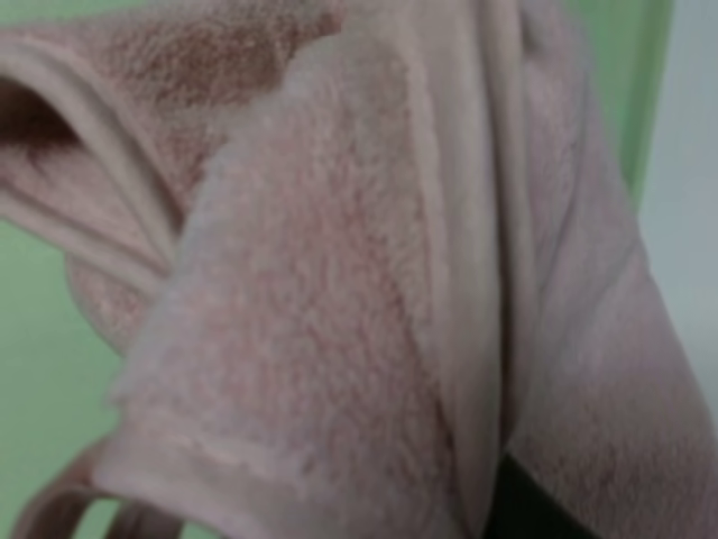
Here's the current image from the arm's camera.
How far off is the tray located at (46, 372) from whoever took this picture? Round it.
9 in

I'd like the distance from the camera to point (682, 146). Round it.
10 in

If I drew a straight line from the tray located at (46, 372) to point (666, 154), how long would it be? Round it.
9 in

